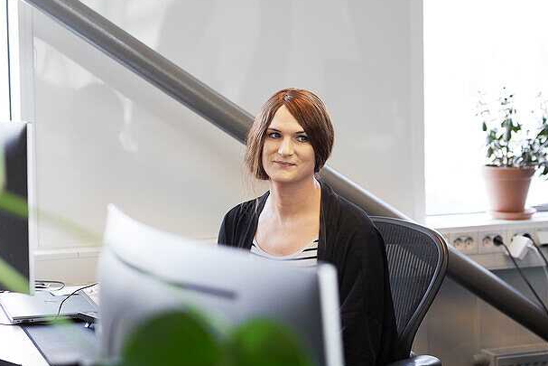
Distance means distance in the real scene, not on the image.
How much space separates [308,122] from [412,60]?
3.37 feet

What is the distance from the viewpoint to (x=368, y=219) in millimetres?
2511

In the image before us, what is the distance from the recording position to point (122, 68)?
3.04 meters

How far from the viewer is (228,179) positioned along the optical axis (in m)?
3.19

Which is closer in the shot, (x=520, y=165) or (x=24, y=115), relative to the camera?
(x=24, y=115)

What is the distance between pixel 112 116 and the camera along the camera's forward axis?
3.04 meters

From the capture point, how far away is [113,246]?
1.05 m

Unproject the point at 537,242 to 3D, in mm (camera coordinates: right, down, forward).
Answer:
(1030, 232, 3448)

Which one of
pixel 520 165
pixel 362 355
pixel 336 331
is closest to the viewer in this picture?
pixel 336 331

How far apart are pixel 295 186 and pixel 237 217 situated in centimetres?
24

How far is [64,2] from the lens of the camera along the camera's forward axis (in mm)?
2707

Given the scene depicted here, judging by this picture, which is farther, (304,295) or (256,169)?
(256,169)

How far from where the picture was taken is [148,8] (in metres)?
3.04

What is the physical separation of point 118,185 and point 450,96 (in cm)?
147

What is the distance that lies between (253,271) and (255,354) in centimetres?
55

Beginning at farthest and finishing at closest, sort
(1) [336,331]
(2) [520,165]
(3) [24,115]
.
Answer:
(2) [520,165]
(3) [24,115]
(1) [336,331]

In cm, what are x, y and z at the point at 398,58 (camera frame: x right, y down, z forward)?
(48, -48, 335)

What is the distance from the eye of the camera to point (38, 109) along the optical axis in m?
2.97

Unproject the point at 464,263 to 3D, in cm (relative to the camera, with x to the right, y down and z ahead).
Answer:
(65, 27, 300)

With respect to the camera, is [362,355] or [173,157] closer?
[362,355]

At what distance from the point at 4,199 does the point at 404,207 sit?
303cm

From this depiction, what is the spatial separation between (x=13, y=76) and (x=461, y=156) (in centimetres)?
184

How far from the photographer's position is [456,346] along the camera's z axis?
3.47 metres
